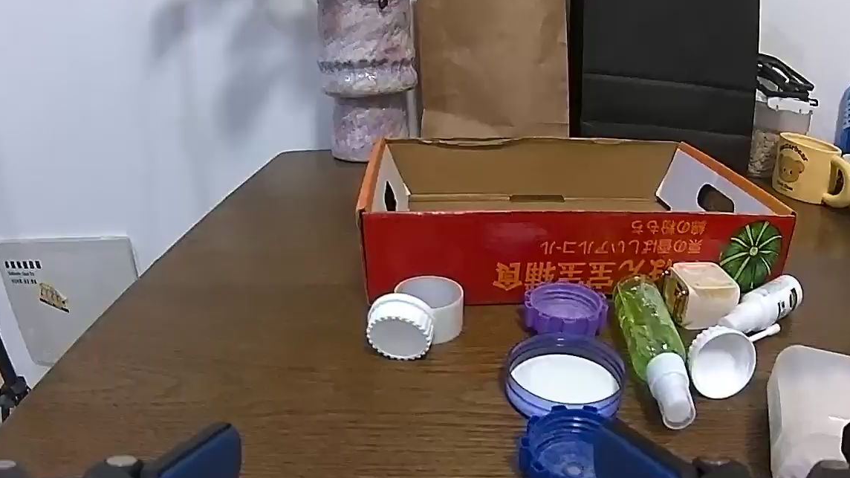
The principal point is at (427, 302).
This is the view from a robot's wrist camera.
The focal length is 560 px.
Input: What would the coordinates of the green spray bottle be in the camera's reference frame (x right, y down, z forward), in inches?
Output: (5.2, 1.2, 11.7)
